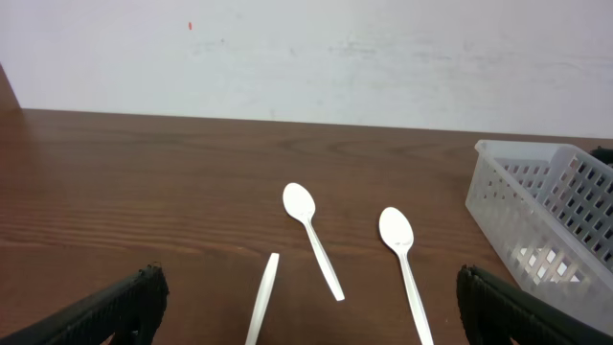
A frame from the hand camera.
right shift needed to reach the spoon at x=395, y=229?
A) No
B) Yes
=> B)
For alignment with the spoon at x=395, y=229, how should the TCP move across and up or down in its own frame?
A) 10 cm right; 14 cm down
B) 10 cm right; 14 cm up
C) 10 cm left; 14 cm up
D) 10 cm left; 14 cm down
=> A)
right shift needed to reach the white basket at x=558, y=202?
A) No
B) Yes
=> B)
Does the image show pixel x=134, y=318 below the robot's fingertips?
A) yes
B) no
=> A)
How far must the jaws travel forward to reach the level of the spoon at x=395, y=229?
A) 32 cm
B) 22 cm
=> B)
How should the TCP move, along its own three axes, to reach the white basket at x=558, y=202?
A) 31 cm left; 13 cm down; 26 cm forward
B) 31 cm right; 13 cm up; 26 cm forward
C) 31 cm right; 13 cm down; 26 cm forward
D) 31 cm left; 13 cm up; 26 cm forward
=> C)
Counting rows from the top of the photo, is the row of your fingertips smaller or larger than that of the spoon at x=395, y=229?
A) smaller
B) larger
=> B)
